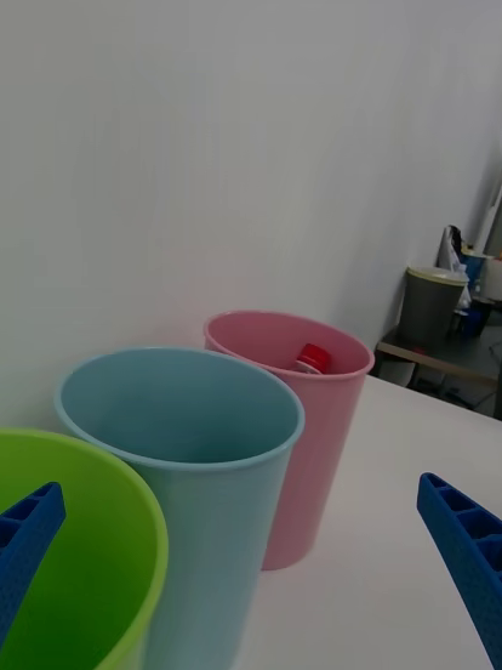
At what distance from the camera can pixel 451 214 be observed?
2.271 meters

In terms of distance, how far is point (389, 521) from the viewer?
0.572 meters

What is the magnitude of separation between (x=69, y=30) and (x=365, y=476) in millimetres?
588

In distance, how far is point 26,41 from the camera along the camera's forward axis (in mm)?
292

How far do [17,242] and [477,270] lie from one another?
254.0 cm

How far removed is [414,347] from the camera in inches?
63.85

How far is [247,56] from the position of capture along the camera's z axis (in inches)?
19.48

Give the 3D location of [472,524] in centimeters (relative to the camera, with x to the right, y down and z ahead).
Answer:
(6.2, 5.3, 13.1)

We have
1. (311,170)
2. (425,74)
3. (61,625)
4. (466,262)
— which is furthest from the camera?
(466,262)

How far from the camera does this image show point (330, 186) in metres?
0.798

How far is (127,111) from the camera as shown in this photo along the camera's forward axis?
14.82 inches

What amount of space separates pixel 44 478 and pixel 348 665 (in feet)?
1.013

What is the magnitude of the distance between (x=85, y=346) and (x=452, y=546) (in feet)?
1.132

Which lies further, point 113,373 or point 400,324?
point 400,324

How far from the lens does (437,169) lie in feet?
5.206

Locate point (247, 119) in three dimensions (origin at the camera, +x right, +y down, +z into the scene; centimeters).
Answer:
(-0.3, -23.4, 52.7)

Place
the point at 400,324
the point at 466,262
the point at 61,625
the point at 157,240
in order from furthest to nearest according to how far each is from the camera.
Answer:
the point at 466,262 > the point at 400,324 > the point at 157,240 > the point at 61,625

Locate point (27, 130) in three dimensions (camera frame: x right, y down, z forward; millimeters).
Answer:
(-143, -130, 306)

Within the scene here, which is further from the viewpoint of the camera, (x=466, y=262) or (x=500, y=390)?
(x=466, y=262)

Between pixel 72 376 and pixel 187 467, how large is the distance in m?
0.124

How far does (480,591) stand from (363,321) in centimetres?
122.9

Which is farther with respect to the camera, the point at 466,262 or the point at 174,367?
the point at 466,262

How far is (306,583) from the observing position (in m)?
0.464
